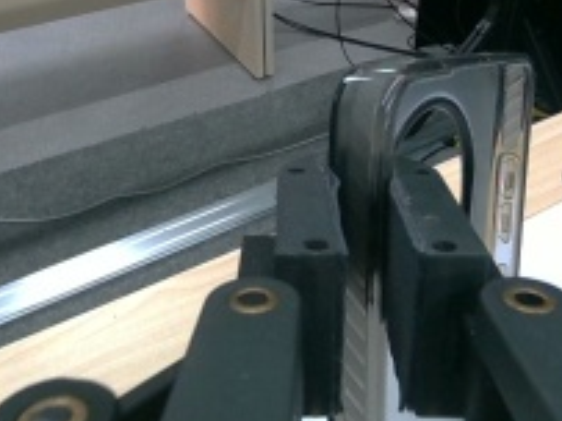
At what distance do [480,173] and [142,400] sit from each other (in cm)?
9.4

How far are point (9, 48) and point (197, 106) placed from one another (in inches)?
30.34

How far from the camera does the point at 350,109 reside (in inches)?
4.22

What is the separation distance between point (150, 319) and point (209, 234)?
97.5 centimetres

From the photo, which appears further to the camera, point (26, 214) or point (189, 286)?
point (26, 214)

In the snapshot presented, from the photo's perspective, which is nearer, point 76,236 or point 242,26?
point 76,236

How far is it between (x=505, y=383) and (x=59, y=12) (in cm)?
157.1

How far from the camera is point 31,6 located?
1.407 meters

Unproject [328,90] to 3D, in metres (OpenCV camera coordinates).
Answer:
(0.143, -0.365, 1.792)

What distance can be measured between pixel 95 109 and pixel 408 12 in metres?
1.092

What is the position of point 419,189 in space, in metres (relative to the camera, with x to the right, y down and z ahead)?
(0.022, -0.003, 0.095)

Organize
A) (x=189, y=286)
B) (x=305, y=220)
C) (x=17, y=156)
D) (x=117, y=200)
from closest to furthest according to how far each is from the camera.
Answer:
1. (x=305, y=220)
2. (x=189, y=286)
3. (x=117, y=200)
4. (x=17, y=156)

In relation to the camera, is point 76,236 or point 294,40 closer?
point 76,236

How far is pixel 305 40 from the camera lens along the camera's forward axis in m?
2.009

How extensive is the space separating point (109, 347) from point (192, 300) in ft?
0.199

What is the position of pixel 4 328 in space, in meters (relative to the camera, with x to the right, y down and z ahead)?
(-0.550, 0.232, 1.236)

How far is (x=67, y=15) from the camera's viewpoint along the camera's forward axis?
1460mm

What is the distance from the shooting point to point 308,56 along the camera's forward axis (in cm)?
192.8

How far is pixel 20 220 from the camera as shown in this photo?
143.1 cm

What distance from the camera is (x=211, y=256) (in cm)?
134.1

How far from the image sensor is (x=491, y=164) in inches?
5.34

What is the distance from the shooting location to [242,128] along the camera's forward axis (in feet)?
5.446

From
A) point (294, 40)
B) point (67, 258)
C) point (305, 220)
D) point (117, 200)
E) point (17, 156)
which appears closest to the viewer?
point (305, 220)
